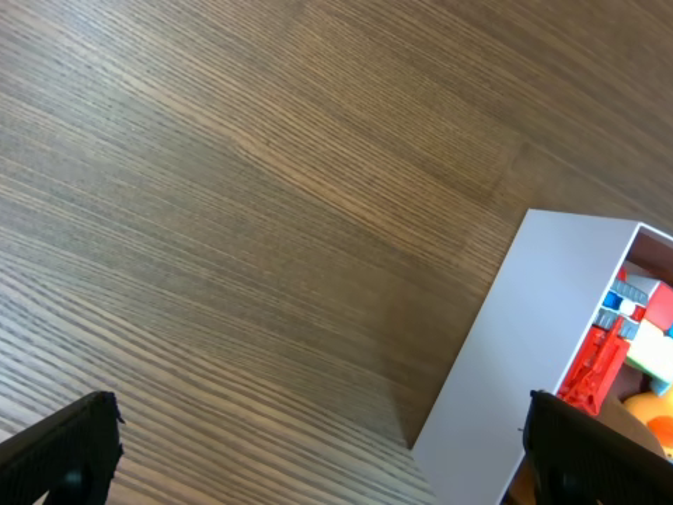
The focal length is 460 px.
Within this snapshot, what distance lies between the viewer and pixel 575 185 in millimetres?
313

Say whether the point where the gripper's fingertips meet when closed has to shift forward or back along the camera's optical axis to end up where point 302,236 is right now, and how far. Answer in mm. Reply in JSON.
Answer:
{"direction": "forward", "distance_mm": 188}

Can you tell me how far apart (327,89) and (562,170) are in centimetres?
16.8

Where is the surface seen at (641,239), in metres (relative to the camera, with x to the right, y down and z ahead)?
(0.165, -0.007, 0.248)

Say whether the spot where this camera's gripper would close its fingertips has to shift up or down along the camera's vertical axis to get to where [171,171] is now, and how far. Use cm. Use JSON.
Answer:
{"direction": "up", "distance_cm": 8.1}

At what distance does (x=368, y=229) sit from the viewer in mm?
290

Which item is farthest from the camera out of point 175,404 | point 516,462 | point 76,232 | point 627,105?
point 627,105

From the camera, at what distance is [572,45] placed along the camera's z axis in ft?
0.977

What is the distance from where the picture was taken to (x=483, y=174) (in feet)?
0.982

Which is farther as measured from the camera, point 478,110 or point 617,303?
point 478,110

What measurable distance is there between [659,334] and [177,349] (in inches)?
11.73

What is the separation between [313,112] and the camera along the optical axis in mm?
273

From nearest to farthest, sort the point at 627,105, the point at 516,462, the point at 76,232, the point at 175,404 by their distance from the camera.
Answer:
the point at 516,462
the point at 76,232
the point at 175,404
the point at 627,105

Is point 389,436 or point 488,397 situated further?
point 389,436

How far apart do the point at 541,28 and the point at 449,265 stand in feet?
0.532

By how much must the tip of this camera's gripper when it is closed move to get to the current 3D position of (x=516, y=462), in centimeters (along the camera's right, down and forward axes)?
(9.5, 7.2, 13.6)

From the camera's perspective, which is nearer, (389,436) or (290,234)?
(290,234)

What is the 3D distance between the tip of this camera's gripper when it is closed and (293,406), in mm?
217

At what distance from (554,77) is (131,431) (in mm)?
355

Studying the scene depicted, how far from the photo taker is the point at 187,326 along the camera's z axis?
0.916 ft

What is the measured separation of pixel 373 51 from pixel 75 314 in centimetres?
23.8

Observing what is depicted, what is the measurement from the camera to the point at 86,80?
24.8 cm

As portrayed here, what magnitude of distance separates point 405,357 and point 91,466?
0.246 metres

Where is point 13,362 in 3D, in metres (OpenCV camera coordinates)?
(-0.193, 0.066, 0.264)

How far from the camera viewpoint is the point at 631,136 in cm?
31.6

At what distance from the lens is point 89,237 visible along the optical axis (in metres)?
0.260

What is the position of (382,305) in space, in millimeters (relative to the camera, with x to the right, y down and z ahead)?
(30, 35, 300)
